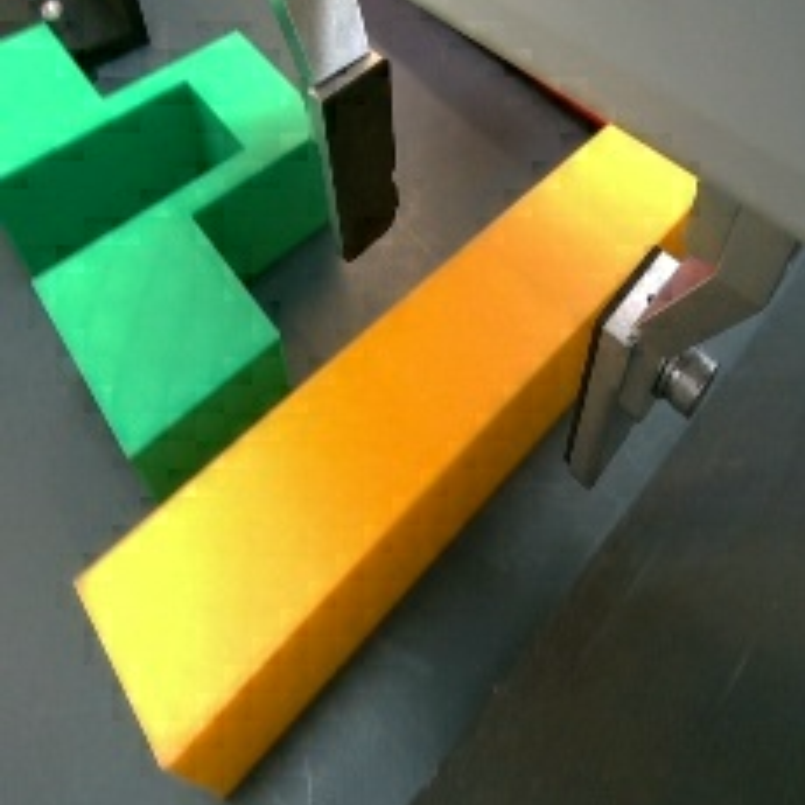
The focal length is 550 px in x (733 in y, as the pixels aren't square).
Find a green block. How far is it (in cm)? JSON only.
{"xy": [211, 187], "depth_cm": 17.4}
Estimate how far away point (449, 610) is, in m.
0.150
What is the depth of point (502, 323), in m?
0.146
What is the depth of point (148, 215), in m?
0.168
